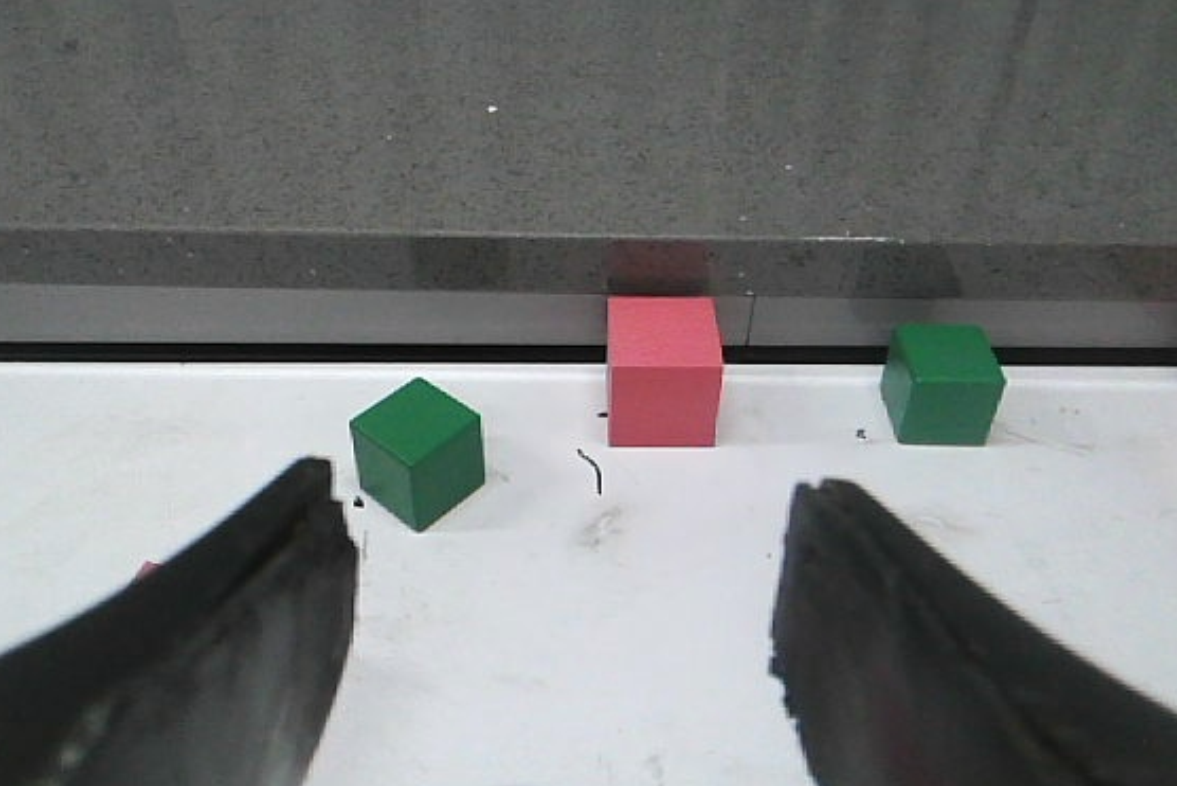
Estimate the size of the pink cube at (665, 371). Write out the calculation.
Physical size ≈ 8.2 cm
Edge pixels: (665, 297), (665, 445)
Size in the image = 445 - 297 = 148 px
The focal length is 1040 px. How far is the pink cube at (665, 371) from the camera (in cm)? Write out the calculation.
Depth = focal length * physical size / size in the image = 1040 * 8.2 / 148 = 57.6 cm
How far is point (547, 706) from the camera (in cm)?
45.1
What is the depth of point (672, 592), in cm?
49.9
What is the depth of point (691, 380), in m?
0.543
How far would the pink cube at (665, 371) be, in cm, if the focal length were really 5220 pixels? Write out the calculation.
Depth = focal length * physical size / size in the image = 5220 * 8.2 / 148 = 289.2 cm
